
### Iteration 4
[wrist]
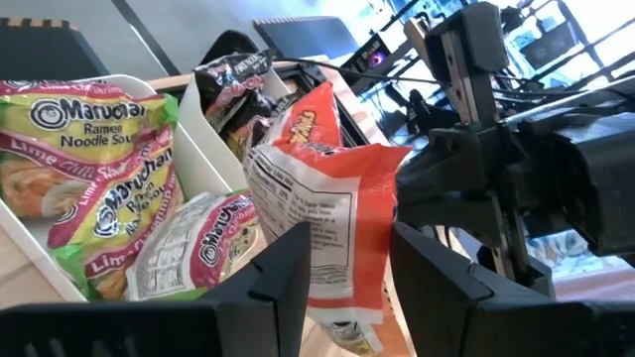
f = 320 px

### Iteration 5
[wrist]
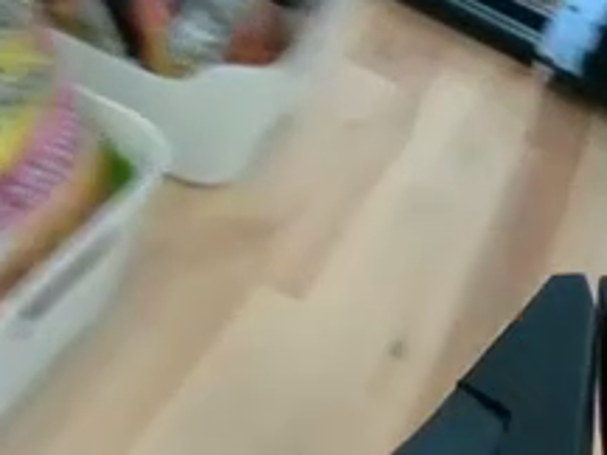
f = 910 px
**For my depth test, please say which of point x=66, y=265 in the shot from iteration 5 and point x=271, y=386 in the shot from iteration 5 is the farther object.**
point x=271, y=386 in the shot from iteration 5

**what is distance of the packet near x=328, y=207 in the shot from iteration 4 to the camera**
approximately 0.106 metres

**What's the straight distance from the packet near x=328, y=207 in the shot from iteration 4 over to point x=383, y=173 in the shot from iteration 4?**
approximately 0.021 metres

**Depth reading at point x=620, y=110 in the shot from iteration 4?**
approximately 0.165 metres

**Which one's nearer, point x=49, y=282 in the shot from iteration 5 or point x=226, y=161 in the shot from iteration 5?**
point x=49, y=282 in the shot from iteration 5

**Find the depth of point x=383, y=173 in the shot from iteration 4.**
approximately 0.105 metres

